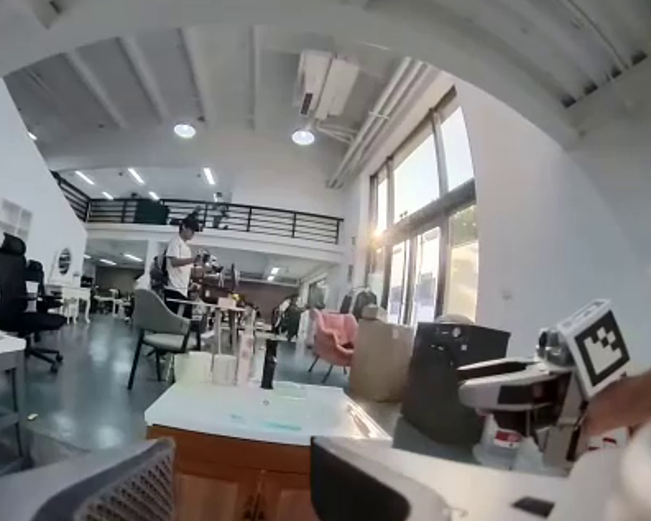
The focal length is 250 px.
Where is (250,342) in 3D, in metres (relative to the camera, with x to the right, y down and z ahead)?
(-0.245, 0.277, 0.782)

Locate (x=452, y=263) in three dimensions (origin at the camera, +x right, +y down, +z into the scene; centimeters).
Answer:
(189.1, -0.2, 378.4)

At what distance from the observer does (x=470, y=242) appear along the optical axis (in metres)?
3.501

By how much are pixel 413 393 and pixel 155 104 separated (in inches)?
337.40

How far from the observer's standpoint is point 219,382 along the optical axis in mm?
710

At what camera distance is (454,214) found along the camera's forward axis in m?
3.881

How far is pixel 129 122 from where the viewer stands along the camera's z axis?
233.06 inches

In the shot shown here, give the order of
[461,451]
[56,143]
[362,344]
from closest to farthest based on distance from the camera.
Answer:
[461,451], [362,344], [56,143]

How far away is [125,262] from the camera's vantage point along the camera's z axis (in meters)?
6.264

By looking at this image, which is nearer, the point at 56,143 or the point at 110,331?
the point at 110,331

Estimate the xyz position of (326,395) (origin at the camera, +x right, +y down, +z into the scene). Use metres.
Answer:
(0.025, 0.484, 0.836)

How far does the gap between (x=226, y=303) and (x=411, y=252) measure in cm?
360.4

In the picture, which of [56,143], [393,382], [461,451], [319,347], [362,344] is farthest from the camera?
[56,143]

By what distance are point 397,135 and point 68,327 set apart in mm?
7442

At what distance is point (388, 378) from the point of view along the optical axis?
2.456m

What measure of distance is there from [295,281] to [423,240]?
4.729 meters

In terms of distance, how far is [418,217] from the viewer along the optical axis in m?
4.546

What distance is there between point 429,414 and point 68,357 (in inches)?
137.76

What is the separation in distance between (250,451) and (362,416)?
0.372 metres

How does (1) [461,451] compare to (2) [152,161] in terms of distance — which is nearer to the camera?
(1) [461,451]

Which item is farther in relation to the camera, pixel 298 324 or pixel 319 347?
pixel 298 324

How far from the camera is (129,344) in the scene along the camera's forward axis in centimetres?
264.8

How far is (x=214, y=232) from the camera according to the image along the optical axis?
253.85 inches
